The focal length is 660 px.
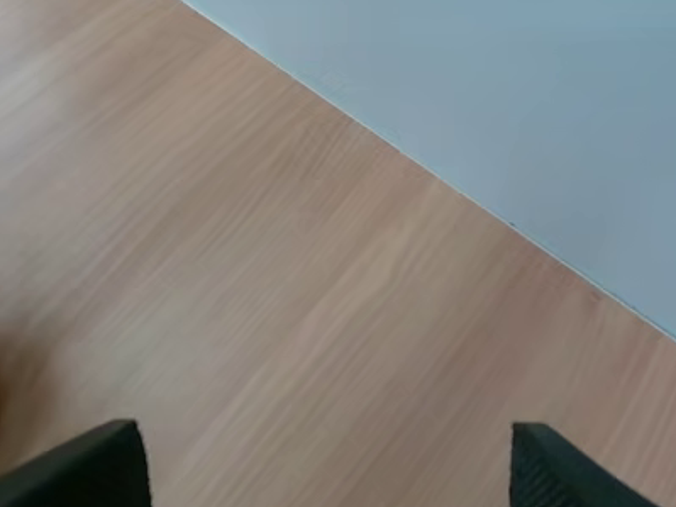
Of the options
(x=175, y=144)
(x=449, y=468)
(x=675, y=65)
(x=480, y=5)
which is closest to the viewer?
(x=675, y=65)

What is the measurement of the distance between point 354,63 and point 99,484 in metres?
0.360

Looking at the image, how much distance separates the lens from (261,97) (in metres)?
0.480

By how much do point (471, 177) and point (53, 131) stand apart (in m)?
0.282

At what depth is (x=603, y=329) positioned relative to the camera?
0.405 m

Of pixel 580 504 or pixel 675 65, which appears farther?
pixel 675 65

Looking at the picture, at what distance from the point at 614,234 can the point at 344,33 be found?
20.3 centimetres

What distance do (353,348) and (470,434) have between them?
0.086 m

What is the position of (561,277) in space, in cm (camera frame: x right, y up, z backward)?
(14.8, -1.6, -42.1)

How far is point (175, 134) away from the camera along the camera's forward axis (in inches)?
18.25

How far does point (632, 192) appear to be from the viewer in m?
0.332

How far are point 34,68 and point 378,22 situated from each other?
0.260 meters

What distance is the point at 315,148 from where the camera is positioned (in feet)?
1.514

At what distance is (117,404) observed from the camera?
383 millimetres

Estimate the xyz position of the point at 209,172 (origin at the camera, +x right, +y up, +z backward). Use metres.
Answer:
(-0.085, 0.054, -0.451)

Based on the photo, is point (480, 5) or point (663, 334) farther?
point (663, 334)

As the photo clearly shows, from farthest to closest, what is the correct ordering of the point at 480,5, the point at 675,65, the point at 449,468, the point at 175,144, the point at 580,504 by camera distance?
1. the point at 175,144
2. the point at 449,468
3. the point at 480,5
4. the point at 675,65
5. the point at 580,504

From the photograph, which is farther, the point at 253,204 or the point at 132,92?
the point at 132,92

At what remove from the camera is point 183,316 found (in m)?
0.406

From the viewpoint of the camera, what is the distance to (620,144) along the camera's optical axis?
314mm

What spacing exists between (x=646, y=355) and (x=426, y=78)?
0.723 ft

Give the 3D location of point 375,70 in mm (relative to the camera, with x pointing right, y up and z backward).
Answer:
(24, 114, -412)

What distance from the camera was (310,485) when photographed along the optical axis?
364mm
